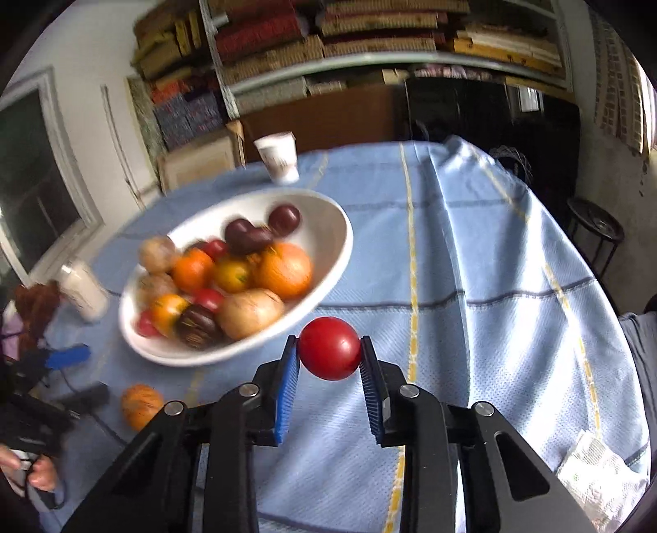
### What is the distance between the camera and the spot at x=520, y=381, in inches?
Looks like 4.8 inches.

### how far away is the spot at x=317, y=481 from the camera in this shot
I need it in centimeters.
It's roughly 11.1 centimeters from the lens.

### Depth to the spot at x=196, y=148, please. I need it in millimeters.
Roughly 1216 millimeters.

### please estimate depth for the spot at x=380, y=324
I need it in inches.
Maybe 7.3 inches.

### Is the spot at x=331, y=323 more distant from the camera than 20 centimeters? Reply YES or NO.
NO

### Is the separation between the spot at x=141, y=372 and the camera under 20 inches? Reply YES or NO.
YES

